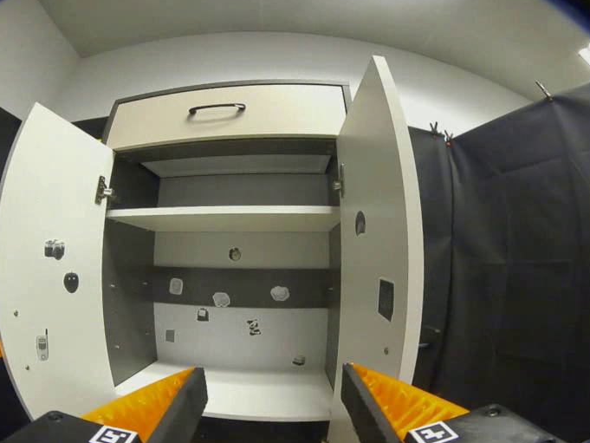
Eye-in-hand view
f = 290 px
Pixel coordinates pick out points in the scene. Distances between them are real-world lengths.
[request] Distance, the spot at (490, 296) to the spot at (308, 50)? Answer in a sentence.
[reply] The segment joining the spot at (490, 296) and the spot at (308, 50) has a length of 58.5 inches.
[request] How far does the spot at (490, 296) lie from the point of view of this shot? Tell me briefly.
[reply] The depth of the spot at (490, 296) is 28.4 inches.
[request] Can you measure the spot at (274, 136) to the spot at (81, 407)? Answer in a sentence.
[reply] Going straight from the spot at (274, 136) to the spot at (81, 407) covers 24.6 inches.
